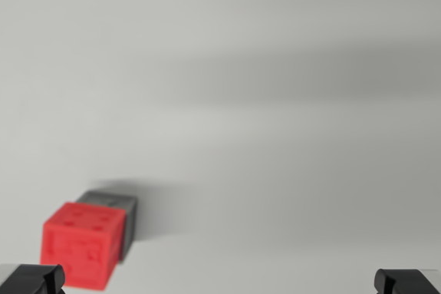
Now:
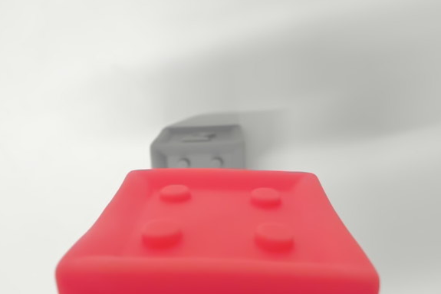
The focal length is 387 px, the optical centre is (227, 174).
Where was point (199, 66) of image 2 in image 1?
[116, 156]
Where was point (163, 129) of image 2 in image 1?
[86, 191]
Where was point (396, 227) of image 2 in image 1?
[232, 277]
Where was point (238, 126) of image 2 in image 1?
[135, 197]
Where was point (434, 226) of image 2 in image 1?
[256, 281]
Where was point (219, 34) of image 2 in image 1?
[131, 140]
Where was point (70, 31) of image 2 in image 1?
[35, 122]
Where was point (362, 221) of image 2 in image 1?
[210, 270]
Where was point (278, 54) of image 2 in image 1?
[166, 158]
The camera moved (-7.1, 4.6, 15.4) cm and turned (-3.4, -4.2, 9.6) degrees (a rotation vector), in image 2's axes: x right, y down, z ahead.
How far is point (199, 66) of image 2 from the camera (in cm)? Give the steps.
In image 1: (116, 156)
Lens distortion: small
Corrected for the turn = (116, 156) rotated by (3.4, 4.2, -9.6) degrees = (142, 150)
Disparity in y = 150 - 66 = 84 px
Pixels from centre = 150 - 174 = -24 px
Depth = (focal length · move down - pixels from centre · move ahead) / disparity = (387 · 4.6 - (-24) · 15.4) / 84 = (1780.2 - (-369.6)) / 84 = 2149.8 / 84 = 25.6 cm
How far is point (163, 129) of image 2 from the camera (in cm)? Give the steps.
In image 1: (86, 191)
Lens distortion: small
Corrected for the turn = (86, 191) rotated by (3.4, 4.2, -9.6) degrees = (120, 188)
Disparity in y = 188 - 129 = 59 px
Pixels from centre = 188 - 174 = 14 px
Depth = (focal length · move down - pixels from centre · move ahead) / disparity = (387 · 4.6 - 14 · 15.4) / 59 = (1780.2 - 215.6) / 59 = 1564.6 / 59 = 26.5 cm
